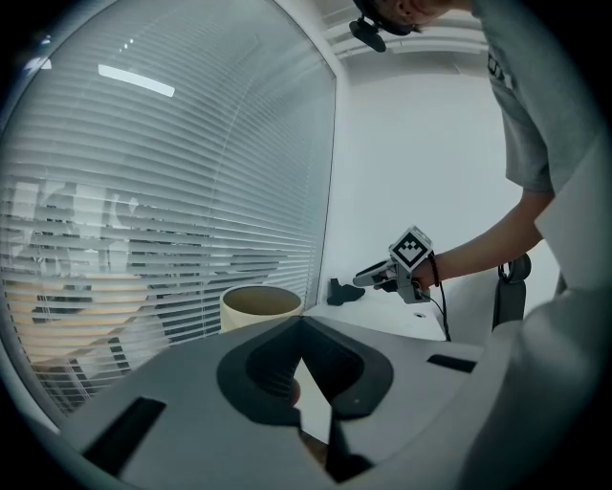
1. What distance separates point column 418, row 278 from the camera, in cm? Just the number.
26.8
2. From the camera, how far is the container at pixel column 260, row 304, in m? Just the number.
0.366
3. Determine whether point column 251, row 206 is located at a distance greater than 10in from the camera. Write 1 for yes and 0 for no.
1
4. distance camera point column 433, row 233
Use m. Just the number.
0.669
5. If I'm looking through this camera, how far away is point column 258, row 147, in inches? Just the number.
15.2
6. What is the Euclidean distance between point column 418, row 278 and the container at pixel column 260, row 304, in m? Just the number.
0.394
